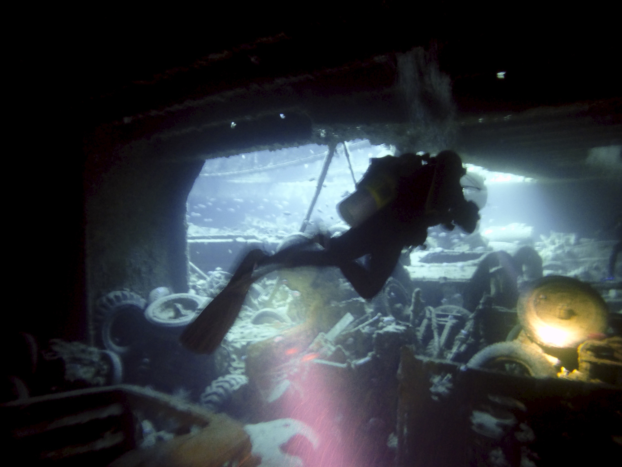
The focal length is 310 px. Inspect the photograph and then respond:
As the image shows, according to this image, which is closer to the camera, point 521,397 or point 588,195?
point 521,397

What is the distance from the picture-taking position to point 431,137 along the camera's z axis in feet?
16.2

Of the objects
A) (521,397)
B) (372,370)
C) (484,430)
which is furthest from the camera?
(372,370)

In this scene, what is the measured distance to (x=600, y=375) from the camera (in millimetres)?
3519

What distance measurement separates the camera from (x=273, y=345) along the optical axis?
535cm

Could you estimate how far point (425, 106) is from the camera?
12.5 ft

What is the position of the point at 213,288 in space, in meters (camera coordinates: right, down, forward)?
(-2.63, 1.45, 8.07)

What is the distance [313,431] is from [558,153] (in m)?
7.34

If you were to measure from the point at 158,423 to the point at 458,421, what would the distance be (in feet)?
11.8

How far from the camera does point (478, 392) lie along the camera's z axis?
9.07 ft

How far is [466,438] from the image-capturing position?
287 centimetres

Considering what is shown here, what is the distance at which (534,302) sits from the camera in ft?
14.2

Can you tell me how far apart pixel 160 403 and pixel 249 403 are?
241 centimetres

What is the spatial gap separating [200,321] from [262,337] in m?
3.59

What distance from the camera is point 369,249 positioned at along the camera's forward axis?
3182 millimetres

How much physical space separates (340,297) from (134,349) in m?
4.01

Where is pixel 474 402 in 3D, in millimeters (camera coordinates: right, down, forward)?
(1402, 1453, 2791)

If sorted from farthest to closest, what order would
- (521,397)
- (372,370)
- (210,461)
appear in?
(372,370), (521,397), (210,461)

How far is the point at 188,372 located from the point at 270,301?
355 cm

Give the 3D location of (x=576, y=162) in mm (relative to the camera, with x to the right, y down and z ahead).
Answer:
(6864, -1863, 8261)

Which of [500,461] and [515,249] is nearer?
[500,461]

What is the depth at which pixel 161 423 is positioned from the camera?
3.98m
